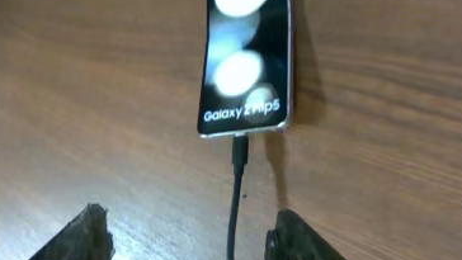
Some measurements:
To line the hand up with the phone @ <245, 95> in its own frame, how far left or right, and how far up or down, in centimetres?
Right 3 cm, down 6 cm.
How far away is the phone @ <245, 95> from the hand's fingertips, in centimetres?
19 cm.
